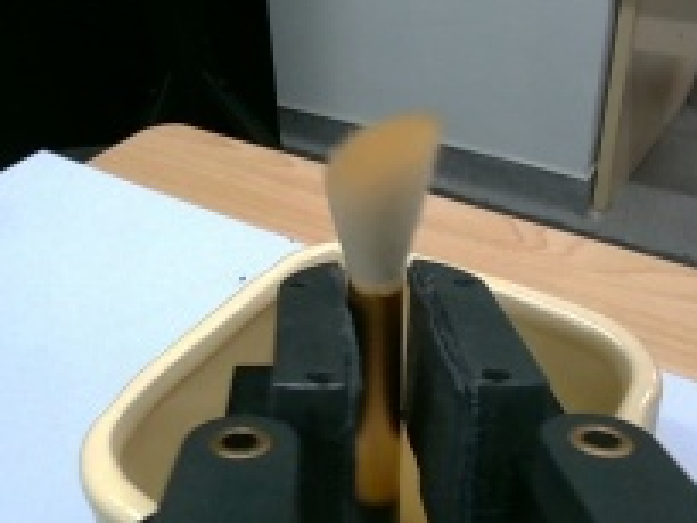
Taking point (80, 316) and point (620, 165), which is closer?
point (80, 316)

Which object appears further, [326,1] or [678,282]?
[326,1]

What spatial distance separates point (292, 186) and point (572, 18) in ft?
3.173

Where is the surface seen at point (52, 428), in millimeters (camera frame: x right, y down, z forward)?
(-111, 63, 271)

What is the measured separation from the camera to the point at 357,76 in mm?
1514

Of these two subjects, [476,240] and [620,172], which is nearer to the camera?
[476,240]

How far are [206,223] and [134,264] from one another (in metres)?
0.045

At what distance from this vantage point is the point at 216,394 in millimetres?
148

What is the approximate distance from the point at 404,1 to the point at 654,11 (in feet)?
1.397

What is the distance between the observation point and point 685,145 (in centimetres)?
158.5

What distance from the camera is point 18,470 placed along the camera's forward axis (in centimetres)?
25.6

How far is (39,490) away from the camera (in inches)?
9.77

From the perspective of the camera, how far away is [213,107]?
1.496m

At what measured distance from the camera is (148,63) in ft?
5.019

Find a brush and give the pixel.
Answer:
[377, 237]

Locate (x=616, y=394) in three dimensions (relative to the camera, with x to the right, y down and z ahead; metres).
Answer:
(0.046, 0.023, 0.130)

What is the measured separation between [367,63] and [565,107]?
15.56 inches

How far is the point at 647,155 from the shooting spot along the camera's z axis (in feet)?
5.131
